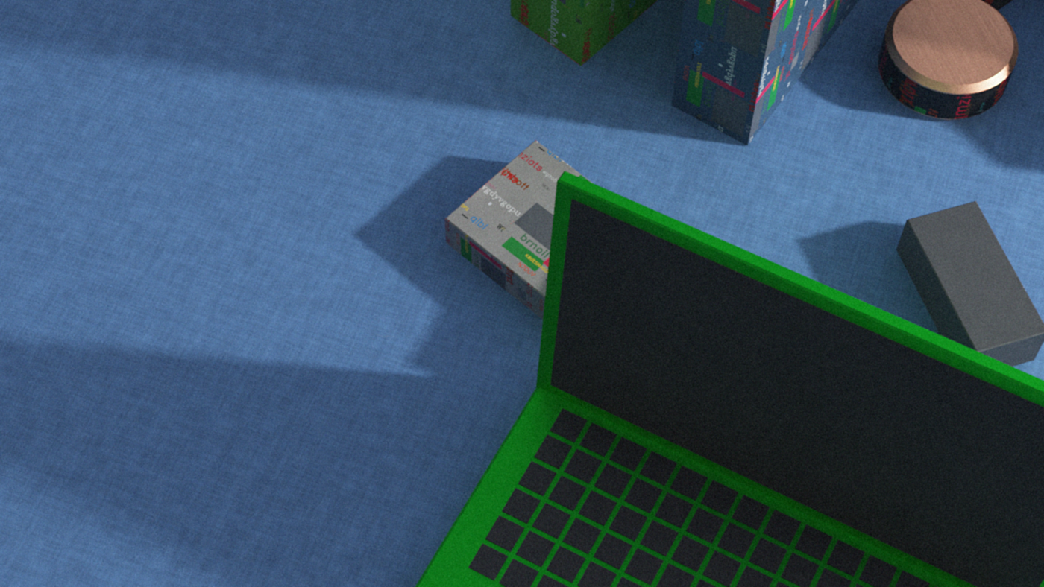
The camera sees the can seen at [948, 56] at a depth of 1102 millimetres.
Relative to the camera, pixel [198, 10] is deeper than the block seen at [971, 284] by 152 millimetres.
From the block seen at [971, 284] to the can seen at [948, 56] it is 171 millimetres.
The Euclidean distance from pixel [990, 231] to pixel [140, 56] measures 557 millimetres.
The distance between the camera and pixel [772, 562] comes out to 944 millimetres.
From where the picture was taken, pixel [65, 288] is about 1049 millimetres away.
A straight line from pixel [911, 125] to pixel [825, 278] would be 134 millimetres long.
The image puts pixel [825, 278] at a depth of 1055 millimetres.
